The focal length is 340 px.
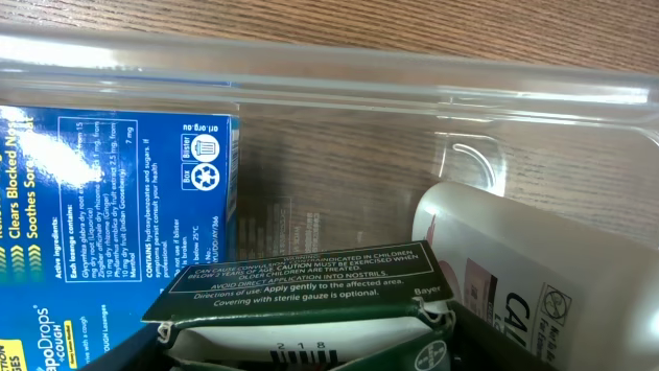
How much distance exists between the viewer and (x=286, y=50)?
13.9 centimetres

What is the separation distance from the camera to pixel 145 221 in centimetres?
11.0

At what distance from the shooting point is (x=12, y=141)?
0.330ft

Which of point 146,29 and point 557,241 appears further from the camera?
point 146,29

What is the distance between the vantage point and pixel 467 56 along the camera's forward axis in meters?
0.147

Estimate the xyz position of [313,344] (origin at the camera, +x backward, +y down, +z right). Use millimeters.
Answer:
(-67, 31, -3)

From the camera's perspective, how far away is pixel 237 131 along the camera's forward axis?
0.134 meters

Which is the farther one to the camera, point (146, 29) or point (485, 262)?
point (146, 29)

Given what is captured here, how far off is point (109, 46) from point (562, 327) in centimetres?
17.1

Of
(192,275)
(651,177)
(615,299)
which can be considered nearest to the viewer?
(615,299)

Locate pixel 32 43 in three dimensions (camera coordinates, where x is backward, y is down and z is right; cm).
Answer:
(-12.9, -5.5, -11.4)

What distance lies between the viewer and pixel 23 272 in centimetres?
10.8

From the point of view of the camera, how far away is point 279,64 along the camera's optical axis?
139mm

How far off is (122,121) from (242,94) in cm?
4.9

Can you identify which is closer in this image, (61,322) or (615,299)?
(615,299)

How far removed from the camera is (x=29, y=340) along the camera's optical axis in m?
0.112

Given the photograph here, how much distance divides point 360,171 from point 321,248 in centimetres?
3.9

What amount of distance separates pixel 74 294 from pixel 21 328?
0.021m

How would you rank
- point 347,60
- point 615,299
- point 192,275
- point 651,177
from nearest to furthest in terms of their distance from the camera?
1. point 615,299
2. point 192,275
3. point 347,60
4. point 651,177

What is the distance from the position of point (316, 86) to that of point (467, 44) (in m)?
0.068

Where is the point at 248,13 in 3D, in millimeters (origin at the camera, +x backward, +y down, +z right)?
(-135, -69, -33)

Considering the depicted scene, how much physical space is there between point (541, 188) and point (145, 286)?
0.173m

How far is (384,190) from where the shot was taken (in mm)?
153
